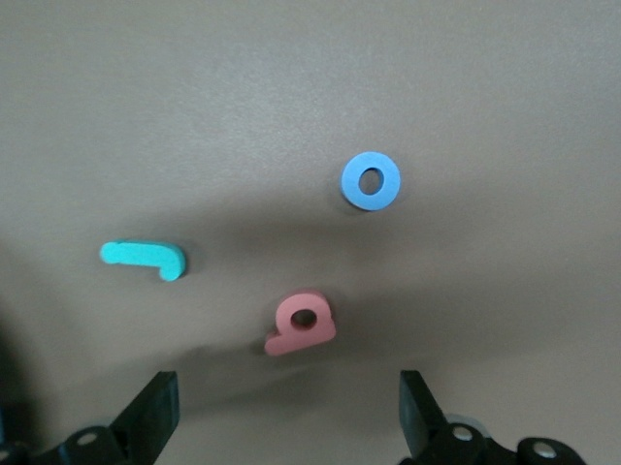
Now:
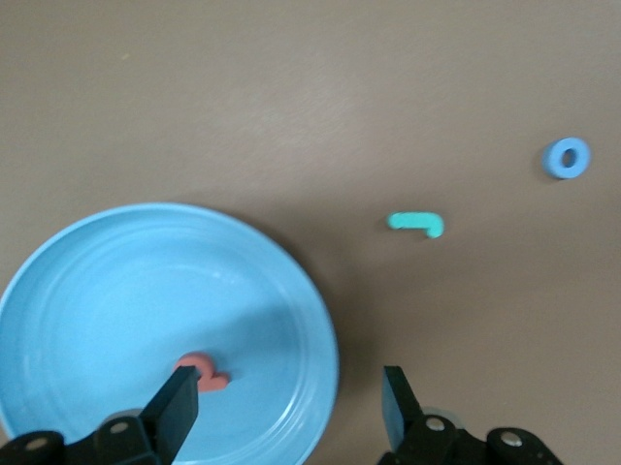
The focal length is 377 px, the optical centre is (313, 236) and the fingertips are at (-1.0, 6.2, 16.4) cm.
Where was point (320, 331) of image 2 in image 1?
out of view
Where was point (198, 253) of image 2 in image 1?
out of view
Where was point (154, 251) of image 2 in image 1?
out of view
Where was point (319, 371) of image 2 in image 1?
out of view
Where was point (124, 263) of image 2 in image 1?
out of view
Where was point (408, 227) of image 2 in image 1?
[128, 263]
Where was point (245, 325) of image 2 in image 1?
out of view
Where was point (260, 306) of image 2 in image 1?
out of view
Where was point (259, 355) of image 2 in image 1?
out of view
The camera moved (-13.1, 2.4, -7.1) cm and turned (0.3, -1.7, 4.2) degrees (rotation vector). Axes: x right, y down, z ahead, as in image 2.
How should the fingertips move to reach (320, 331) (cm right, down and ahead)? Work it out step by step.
Match in image 1: out of view, so can't triangulate
Depth ≈ 22.4 cm
Right of the camera = (x - centre x) * depth / focal length = (320 - 313) * 22.4 / 377 = 0.4 cm
Down from the camera = (y - centre y) * depth / focal length = (331 - 236) * 22.4 / 377 = 5.6 cm
Offset = (right, down, depth) - fingertips = (0.4, 5.6, 22.4) - (-1.0, 6.2, 16.4) = (1.4, -0.6, 6.0) cm
Would closing now pinch that exact spot? no
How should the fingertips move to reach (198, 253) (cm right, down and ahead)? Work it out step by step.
Match in image 1: out of view, so can't triangulate
Depth ≈ 22.1 cm
Right of the camera = (x - centre x) * depth / focal length = (198 - 313) * 22.1 / 377 = -6.7 cm
Down from the camera = (y - centre y) * depth / focal length = (253 - 236) * 22.1 / 377 = 1.0 cm
Offset = (right, down, depth) - fingertips = (-6.7, 1.0, 22.1) - (-1.0, 6.2, 16.4) = (-5.7, -5.2, 5.7) cm
Would closing now pinch that exact spot? no
